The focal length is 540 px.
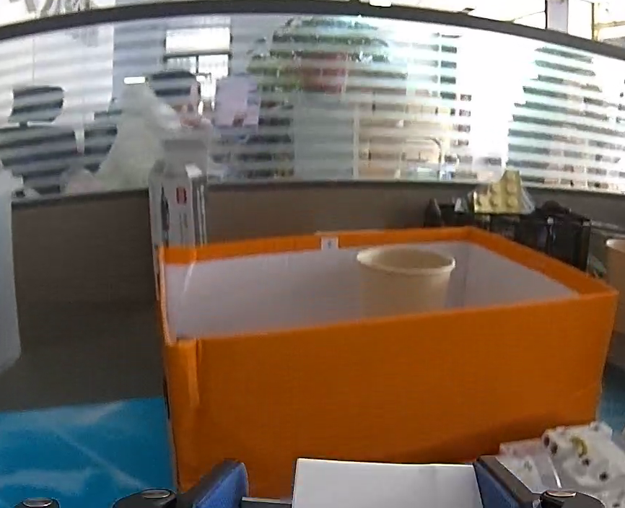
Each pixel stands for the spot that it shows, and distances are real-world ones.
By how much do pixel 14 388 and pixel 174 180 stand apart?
0.846 ft

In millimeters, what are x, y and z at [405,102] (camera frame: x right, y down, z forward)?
(106, -182, 620)

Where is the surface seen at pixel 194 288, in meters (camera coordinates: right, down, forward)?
(-0.095, 0.026, 0.427)

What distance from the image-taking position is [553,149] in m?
0.659

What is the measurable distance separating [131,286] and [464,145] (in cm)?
43.3

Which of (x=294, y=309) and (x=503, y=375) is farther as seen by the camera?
(x=294, y=309)

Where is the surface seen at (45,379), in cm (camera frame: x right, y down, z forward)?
(-23.5, 10.0, 41.8)

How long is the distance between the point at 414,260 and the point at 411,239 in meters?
0.041

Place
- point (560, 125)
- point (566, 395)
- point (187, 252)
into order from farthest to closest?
point (560, 125), point (187, 252), point (566, 395)

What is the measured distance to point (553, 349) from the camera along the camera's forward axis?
30.1 centimetres

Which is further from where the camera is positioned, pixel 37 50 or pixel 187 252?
pixel 37 50

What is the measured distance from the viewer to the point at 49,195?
580 millimetres

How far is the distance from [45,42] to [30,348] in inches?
13.59

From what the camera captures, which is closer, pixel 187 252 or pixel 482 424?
pixel 482 424

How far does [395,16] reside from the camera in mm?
593

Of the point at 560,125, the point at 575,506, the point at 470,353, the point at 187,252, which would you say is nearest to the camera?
the point at 575,506

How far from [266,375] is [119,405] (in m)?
0.180

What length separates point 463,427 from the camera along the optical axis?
0.973 feet

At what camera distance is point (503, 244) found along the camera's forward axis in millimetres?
444

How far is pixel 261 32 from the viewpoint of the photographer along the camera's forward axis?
57.7 centimetres

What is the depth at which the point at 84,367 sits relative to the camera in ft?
1.452

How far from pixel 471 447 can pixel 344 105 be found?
0.428 m

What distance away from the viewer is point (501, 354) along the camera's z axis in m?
0.290
